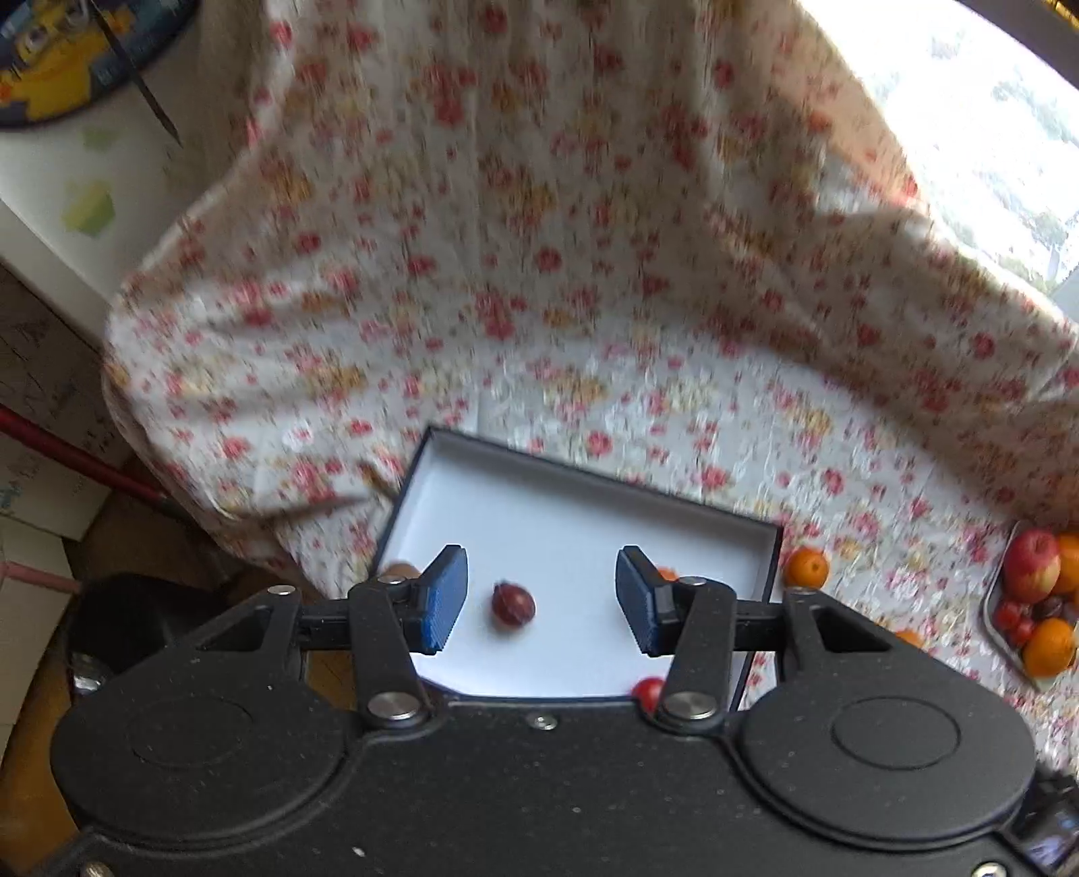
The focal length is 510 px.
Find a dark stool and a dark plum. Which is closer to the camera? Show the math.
Dark stool: pixel (135, 621), depth: about 55.1 cm
Dark plum: pixel (513, 606), depth: about 39.5 cm
Compare the depths: 39.5 < 55.1
Closer: dark plum
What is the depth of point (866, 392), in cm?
46.7
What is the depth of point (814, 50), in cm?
26.9
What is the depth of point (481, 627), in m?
0.42
